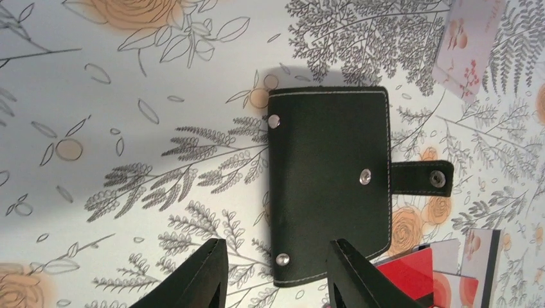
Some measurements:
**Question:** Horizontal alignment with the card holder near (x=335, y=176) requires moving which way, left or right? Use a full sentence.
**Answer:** Relative to my fingers, the card holder near (x=335, y=176) is on my right.

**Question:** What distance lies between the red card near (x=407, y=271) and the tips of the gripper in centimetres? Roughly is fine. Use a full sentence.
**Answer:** The red card near (x=407, y=271) is located 15 cm from the end effector's fingertips.

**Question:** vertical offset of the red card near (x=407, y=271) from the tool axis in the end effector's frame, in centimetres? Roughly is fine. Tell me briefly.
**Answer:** Shift 9 cm down.

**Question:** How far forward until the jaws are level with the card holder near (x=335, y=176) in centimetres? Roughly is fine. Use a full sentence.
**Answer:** The remaining forward travel before the fingers are even with the card holder near (x=335, y=176) is 6 cm.

